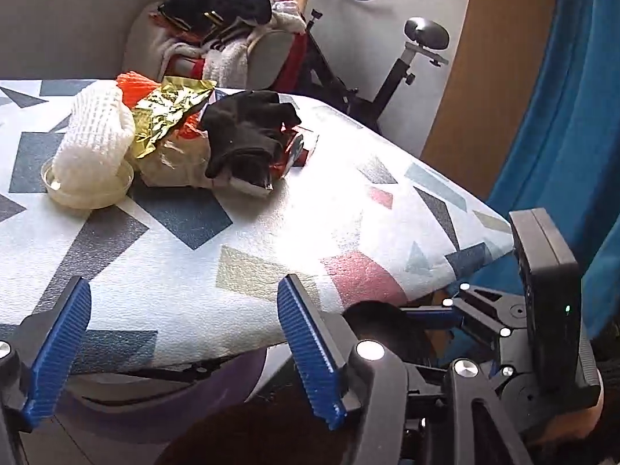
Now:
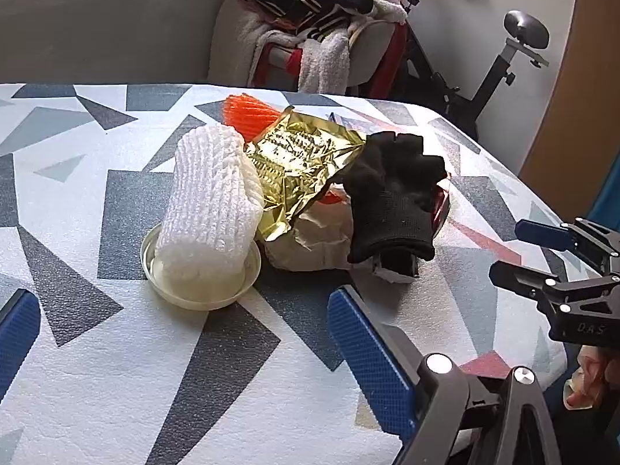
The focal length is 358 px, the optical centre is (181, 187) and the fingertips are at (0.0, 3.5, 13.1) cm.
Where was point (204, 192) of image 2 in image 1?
[87, 120]
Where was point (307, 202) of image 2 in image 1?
[167, 130]
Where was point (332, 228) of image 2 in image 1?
[192, 154]
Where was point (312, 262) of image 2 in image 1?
[177, 179]
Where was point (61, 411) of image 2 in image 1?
out of view
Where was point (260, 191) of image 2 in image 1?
[132, 126]
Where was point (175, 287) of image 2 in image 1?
[64, 187]
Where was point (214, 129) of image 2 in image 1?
[100, 85]
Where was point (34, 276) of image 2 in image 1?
out of view
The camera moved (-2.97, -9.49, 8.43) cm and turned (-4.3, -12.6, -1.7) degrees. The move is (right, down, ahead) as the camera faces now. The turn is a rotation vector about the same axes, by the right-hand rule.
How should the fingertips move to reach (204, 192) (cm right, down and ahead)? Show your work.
Match in image 1: (87, 120)
Lens distortion: small
Corrected for the turn = (87, 120) rotated by (4.3, 12.6, 1.7) degrees = (169, 93)
Parallax in y = 93 - 192 = -99 px
Pixels from centre = 93 - 187 = -94 px
Depth = (focal length * move down - pixels from centre * move ahead) / parallax = (358 * (-9.49) - (-94) * 8.43) / (-99) = (-3397.42 - (-792.42)) / (-99) = -2605 / (-99) = 26.3 cm
Right of the camera = (x - centre x) * depth / focal length = (204 - 181) * 26.3 / 358 = 1.7 cm
Down from the camera = (y - centre y) * depth / focal length = (192 - 187) * 26.3 / 358 = 0.4 cm
Offset = (right, down, depth) - fingertips = (1.7, 0.4, 26.3) - (0.0, 3.5, 13.1) = (1.7, -3.1, 13.2) cm
If I closed now, would that point be between the fingertips? no
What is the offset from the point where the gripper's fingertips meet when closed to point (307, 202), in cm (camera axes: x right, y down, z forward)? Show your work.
Match in image 1: (167, 130)
Lens distortion: small
Corrected for the turn = (167, 130) rotated by (4.3, 12.6, 1.7) degrees = (249, 102)
Parallax in y = 102 - 202 = -100 px
Pixels from centre = 102 - 187 = -85 px
Depth = (focal length * move down - pixels from centre * move ahead) / parallax = (358 * (-9.49) - (-85) * 8.43) / (-100) = (-3397.42 - (-716.55)) / (-100) = -2680.87 / (-100) = 26.8 cm
Right of the camera: about 9.8 cm
Down from the camera: about 1.2 cm
Offset = (right, down, depth) - fingertips = (9.8, 1.2, 26.8) - (0.0, 3.5, 13.1) = (9.8, -2.3, 13.7) cm
If I closed now, would that point be between the fingertips? no
